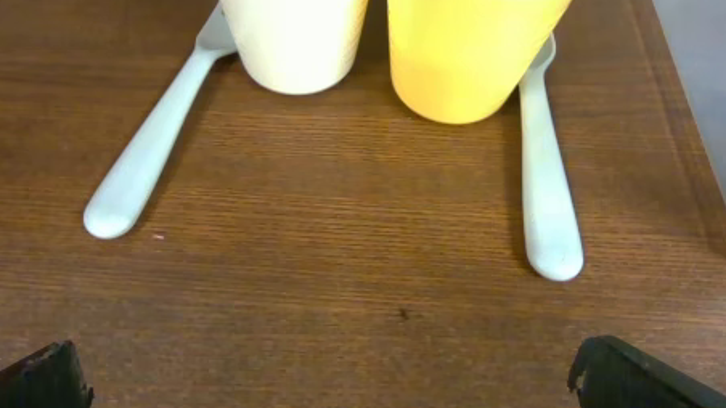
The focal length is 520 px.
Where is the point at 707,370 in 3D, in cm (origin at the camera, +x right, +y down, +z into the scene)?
(12.4, 6.0, 19.5)

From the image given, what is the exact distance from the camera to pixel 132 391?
182 mm

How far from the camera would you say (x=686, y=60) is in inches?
10.80

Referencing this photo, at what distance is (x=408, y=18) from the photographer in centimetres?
19.8

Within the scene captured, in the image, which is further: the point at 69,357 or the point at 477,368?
the point at 477,368

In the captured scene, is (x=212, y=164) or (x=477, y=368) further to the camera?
(x=212, y=164)

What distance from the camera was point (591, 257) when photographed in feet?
0.708

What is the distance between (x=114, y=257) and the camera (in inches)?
8.11

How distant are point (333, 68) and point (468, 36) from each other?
0.243 ft

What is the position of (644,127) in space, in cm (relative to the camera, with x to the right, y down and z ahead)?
(13.4, -3.7, 25.2)

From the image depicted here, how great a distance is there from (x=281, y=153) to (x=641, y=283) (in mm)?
158

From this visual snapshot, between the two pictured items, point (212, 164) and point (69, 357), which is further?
point (212, 164)

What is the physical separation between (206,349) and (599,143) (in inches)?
7.64

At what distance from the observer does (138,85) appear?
25.3 centimetres

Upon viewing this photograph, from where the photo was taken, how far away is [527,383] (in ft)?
0.624

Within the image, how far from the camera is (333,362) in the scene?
0.624ft

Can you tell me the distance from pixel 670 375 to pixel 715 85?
24.4cm

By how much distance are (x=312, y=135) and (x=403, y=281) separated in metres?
0.081

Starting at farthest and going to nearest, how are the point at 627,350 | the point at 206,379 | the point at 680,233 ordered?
the point at 680,233 → the point at 206,379 → the point at 627,350

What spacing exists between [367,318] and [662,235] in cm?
12.9

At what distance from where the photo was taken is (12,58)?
0.259 m

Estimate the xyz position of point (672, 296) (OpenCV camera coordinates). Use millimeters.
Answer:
(120, 36, 209)

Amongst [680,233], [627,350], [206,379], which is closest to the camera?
[627,350]
